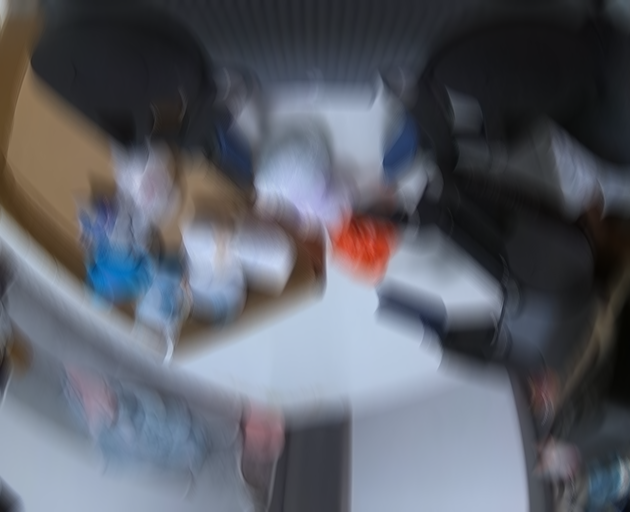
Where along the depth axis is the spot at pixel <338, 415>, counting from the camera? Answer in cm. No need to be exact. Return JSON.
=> {"answer_cm": 204}
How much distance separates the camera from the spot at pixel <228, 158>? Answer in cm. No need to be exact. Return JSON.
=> {"answer_cm": 11}
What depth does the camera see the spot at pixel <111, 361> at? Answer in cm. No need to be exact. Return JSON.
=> {"answer_cm": 82}
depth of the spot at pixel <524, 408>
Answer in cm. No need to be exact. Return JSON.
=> {"answer_cm": 93}
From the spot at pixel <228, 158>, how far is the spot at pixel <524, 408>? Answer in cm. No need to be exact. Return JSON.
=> {"answer_cm": 151}
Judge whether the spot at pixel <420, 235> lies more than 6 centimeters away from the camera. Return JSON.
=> {"answer": true}
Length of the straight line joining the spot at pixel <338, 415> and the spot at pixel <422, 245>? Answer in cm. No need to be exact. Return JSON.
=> {"answer_cm": 227}
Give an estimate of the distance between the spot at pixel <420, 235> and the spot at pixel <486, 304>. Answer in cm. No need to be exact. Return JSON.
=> {"answer_cm": 23}
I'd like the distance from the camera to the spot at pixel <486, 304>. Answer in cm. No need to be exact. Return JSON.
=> {"answer_cm": 30}
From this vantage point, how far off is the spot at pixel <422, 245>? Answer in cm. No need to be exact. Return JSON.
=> {"answer_cm": 24}
